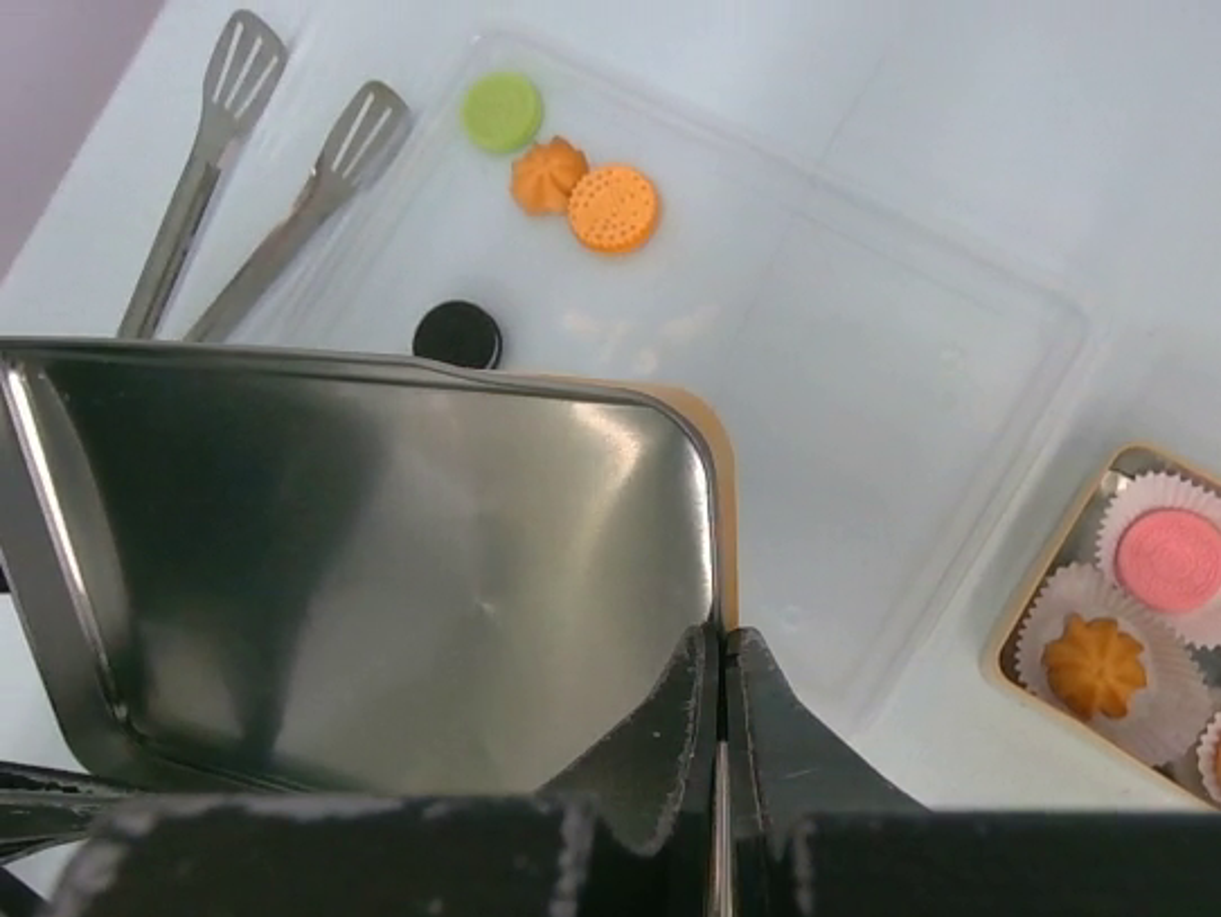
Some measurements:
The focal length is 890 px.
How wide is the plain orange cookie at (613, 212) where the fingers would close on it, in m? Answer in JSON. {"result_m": 0.047}
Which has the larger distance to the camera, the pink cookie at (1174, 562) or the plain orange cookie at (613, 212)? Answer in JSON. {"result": "plain orange cookie"}
